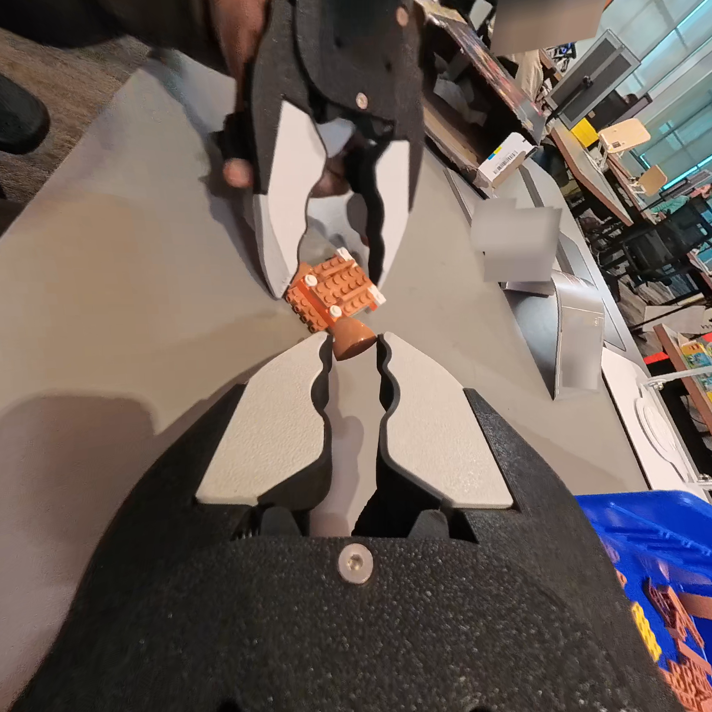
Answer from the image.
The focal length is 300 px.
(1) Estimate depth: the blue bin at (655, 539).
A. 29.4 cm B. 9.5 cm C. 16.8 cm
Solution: C
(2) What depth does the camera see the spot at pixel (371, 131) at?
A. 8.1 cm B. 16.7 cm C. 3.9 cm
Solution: B
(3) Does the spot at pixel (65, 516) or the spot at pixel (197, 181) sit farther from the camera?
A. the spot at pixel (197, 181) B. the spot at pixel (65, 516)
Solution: A
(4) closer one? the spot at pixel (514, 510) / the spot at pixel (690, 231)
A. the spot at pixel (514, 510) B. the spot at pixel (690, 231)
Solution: A
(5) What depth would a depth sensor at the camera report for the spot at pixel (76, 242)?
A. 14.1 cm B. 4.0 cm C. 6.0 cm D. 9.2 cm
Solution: A
